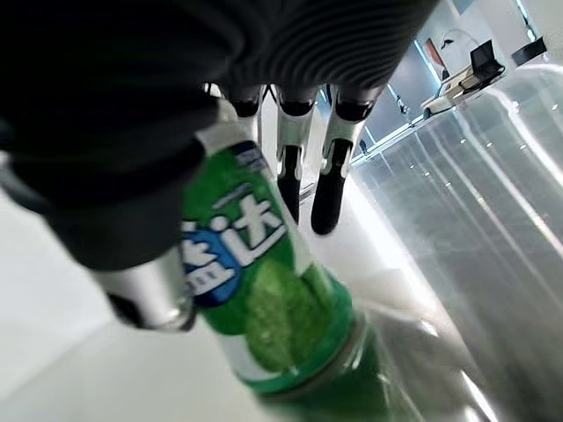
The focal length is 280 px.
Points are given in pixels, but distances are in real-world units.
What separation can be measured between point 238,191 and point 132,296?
0.131 ft

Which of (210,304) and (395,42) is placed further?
(210,304)

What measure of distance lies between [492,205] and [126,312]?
0.346m

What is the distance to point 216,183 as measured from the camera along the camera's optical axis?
0.267ft

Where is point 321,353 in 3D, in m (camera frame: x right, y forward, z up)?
(0.018, 0.095, -0.044)

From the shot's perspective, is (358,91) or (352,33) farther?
(358,91)

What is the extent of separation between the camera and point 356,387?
3.87 inches

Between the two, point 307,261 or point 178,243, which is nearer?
point 178,243

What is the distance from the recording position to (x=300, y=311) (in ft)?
0.306

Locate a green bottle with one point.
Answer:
[255, 298]

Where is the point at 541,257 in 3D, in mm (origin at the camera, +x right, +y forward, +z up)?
(244, 247, -29)

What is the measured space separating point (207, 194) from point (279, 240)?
27mm

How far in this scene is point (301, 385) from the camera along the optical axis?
0.313 ft

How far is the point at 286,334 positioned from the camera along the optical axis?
0.302 ft

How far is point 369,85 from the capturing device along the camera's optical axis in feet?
0.290

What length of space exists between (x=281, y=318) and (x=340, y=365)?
2.8cm

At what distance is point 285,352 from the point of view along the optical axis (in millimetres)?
93

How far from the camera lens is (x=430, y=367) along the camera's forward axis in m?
0.183
